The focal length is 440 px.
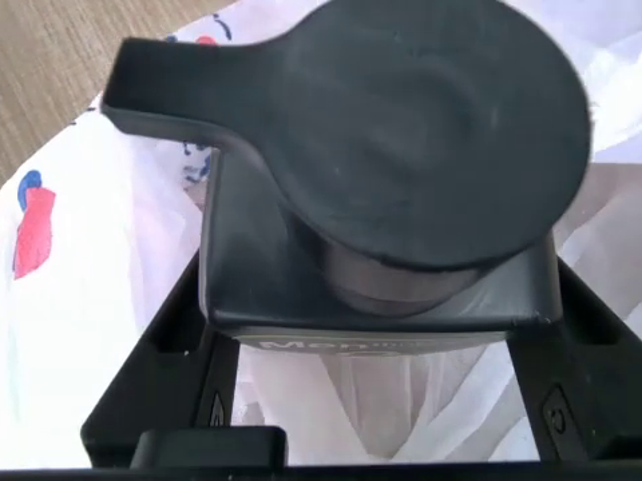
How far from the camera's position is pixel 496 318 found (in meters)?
0.076

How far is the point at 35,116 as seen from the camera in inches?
8.92

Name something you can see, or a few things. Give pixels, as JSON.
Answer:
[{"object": "black container", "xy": [395, 174]}]

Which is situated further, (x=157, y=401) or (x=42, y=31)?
(x=42, y=31)

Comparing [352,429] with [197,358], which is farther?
[352,429]

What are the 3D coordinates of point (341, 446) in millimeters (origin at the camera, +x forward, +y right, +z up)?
(179, 8, -85)

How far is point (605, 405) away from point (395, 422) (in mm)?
127

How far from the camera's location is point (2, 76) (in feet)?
0.769

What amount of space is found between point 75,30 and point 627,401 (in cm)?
29.5

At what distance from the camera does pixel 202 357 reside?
0.264ft

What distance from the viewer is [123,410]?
2.78 inches

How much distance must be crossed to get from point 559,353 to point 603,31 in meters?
0.147

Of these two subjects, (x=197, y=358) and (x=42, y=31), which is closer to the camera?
(x=197, y=358)

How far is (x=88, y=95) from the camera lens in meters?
0.231

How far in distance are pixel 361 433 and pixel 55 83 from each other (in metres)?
0.235

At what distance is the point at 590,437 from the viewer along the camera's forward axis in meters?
0.070

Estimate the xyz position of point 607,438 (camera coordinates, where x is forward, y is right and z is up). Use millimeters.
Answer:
(66, 44, -30)

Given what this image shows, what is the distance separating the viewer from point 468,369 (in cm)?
18.7
